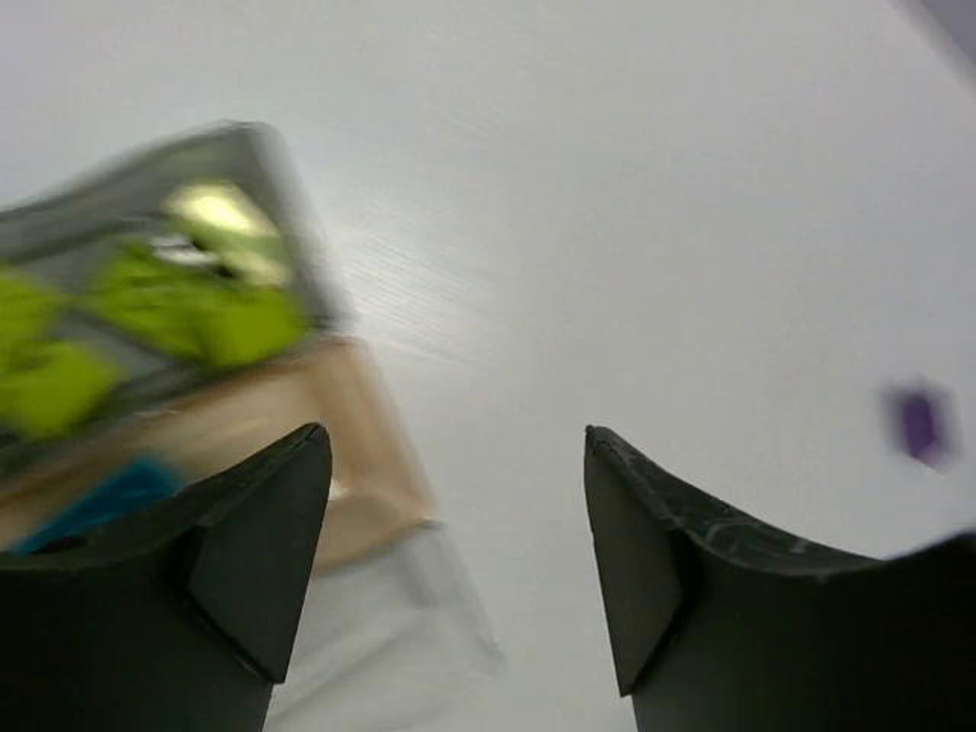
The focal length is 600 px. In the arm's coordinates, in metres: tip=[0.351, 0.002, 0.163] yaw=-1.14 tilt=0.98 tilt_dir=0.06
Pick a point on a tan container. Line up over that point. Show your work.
Tan container: at (249, 415)
Where the gripper would land: (315, 406)
Gap right in the image ≈ -0.029 m
Gap up in the image ≈ -0.003 m
Image right, in the arm's axes = (cos(yaw), sin(yaw)) = (cos(-1.14), sin(-1.14)) = (0.418, -0.909)
Image up, in the arm's axes = (-sin(yaw), cos(yaw)) = (0.909, 0.418)
Move = gap right × image right + gap up × image up = -0.029 × (0.418, -0.909) + (-0.003) × (0.909, 0.418) = (-0.015, 0.025) m
Target = tip + move = (0.351, 0.002) + (-0.015, 0.025) = (0.336, 0.027) m
Length of the move = √((-0.015)² + 0.025²) = 0.029 m
Lined up before the move (within 0.02 m)? 0.029 ≥ 0.02, so no
